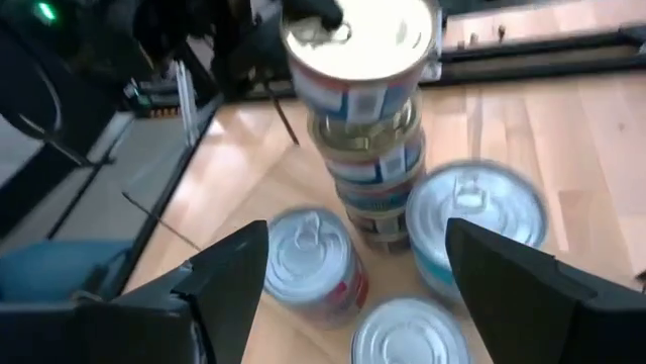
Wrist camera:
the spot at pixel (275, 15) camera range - 0.232 m
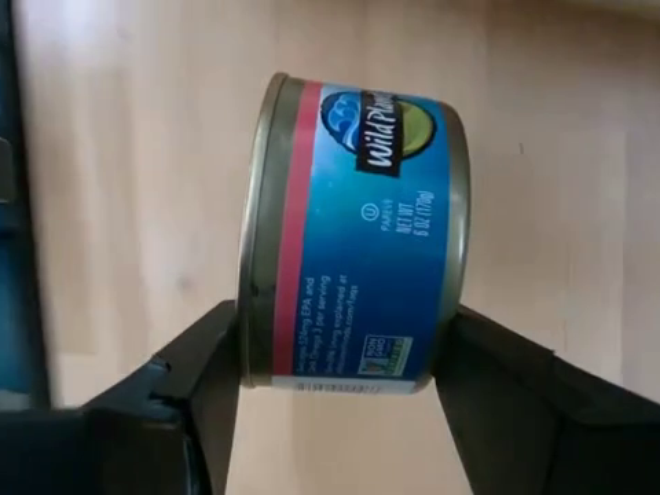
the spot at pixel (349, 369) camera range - 0.093 m
